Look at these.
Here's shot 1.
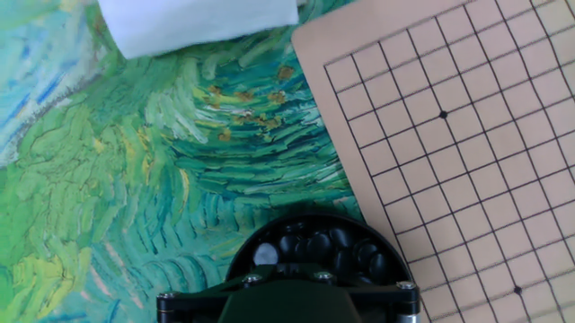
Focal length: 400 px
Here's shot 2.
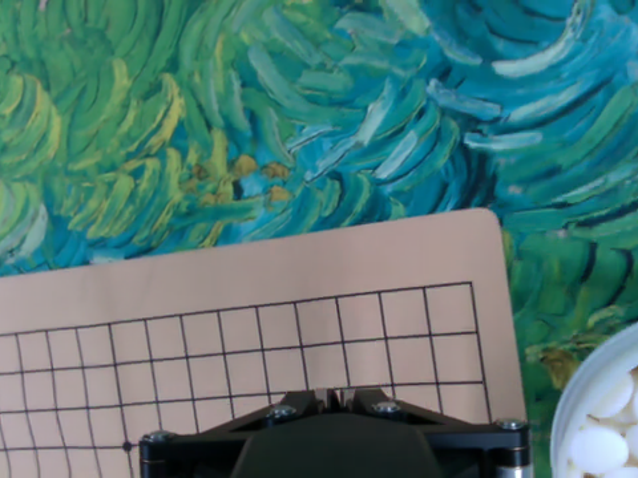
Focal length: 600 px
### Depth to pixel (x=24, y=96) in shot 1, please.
34.5 centimetres

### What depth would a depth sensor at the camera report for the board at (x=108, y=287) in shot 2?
34.9 centimetres

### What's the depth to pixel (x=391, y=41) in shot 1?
31.5 centimetres

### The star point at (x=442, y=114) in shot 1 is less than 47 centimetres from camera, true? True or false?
True

